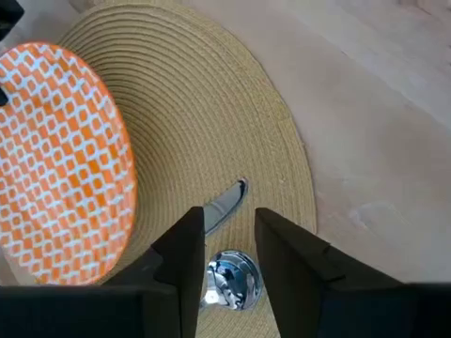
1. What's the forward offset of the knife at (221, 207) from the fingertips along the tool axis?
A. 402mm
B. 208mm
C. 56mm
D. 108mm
D.
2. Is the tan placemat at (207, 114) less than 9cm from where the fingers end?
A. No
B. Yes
A.
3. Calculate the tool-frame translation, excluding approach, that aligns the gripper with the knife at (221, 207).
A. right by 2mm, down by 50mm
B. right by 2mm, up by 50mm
A.
